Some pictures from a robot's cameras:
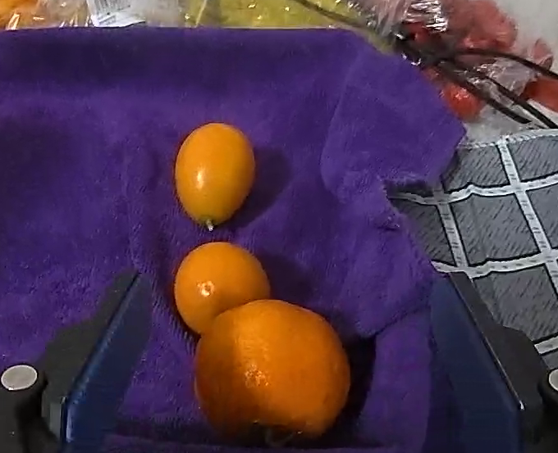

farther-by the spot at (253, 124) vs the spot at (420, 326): 97 mm.
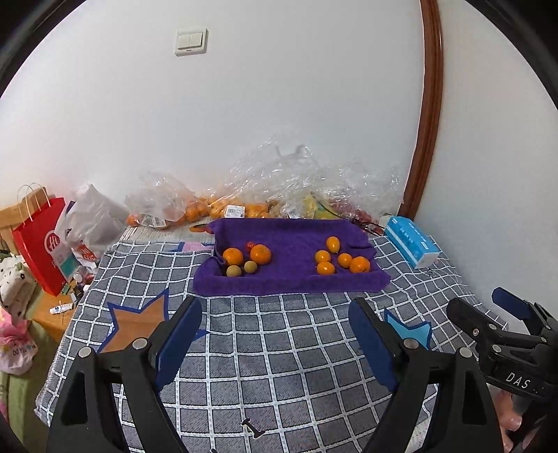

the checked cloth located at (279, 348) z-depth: 284 mm.
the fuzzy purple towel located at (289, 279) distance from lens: 364 mm.
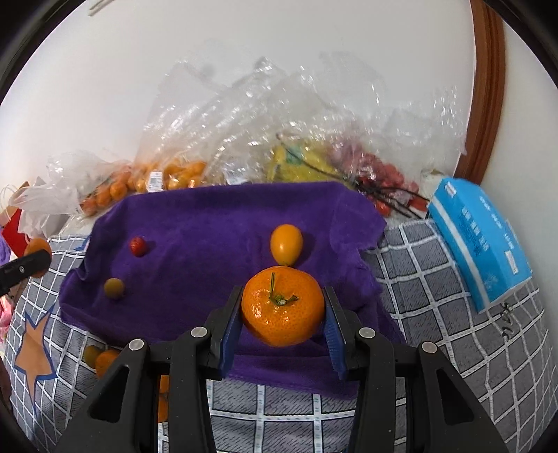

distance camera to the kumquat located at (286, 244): 201 mm.
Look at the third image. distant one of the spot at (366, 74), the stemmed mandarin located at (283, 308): The spot at (366, 74).
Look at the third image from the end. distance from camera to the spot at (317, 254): 194 mm.
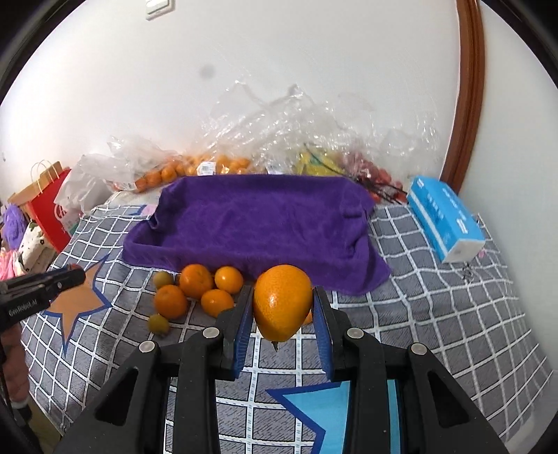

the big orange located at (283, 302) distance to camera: 101 mm.
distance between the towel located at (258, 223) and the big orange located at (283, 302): 246 mm.
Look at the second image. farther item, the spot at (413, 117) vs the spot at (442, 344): The spot at (413, 117).
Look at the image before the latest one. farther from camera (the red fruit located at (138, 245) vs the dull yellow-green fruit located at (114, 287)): The red fruit.
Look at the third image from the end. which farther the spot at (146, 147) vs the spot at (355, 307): The spot at (146, 147).
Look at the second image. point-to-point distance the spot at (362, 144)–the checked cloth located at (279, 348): 630 mm.
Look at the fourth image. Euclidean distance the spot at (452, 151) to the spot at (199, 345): 681 mm.
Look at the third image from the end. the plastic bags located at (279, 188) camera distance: 582 mm.
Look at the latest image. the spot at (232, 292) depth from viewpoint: 238 mm.
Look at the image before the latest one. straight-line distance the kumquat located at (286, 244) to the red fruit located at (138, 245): 184 mm.
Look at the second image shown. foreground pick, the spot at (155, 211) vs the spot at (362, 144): The spot at (155, 211).
